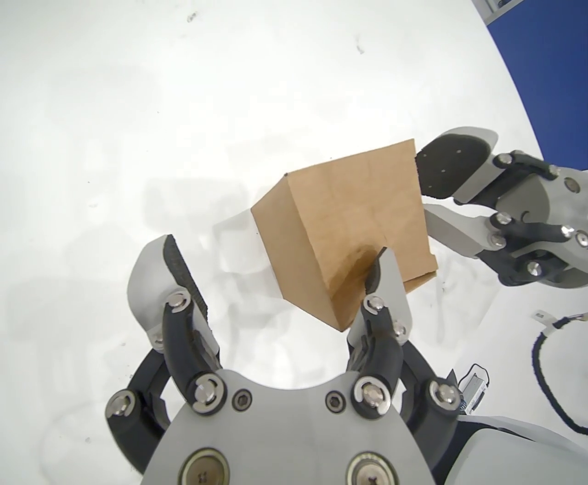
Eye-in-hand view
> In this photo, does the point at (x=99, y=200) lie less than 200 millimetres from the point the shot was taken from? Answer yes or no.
yes
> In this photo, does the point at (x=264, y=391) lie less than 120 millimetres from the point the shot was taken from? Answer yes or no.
yes
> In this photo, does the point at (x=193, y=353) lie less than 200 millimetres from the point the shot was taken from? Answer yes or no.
yes
